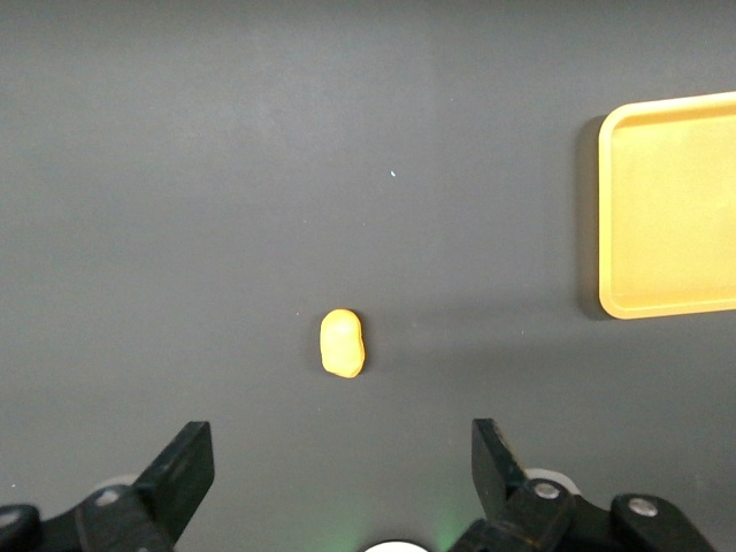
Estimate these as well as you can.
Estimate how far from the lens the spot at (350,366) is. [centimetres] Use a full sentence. From the lens, the spot at (350,366) is about 57.8 centimetres away.
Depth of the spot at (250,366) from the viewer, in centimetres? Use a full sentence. The range from the camera to the spot at (250,366) is 63.3 centimetres.
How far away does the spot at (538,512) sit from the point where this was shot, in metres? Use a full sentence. Looking through the camera, the spot at (538,512) is about 0.097 metres away.
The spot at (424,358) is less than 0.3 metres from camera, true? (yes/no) no
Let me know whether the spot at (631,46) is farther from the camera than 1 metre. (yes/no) no
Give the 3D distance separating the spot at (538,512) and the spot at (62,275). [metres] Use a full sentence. The segment joining the spot at (538,512) and the spot at (62,275) has a length of 0.697 metres.
